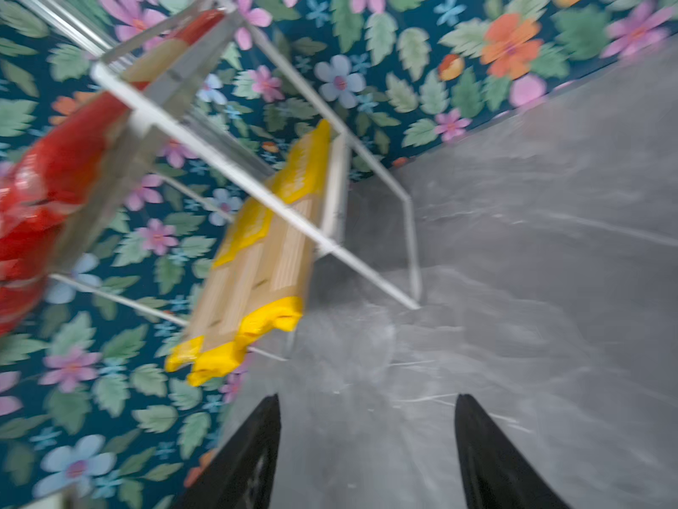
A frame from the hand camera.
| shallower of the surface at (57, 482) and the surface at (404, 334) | the surface at (404, 334) |
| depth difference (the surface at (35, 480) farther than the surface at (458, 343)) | 0.19 m |
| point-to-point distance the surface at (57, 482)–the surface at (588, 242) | 0.82 m |
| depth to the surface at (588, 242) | 0.25 m |
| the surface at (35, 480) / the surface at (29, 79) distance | 0.62 m |
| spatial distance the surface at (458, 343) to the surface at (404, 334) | 0.07 m |
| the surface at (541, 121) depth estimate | 0.35 m |
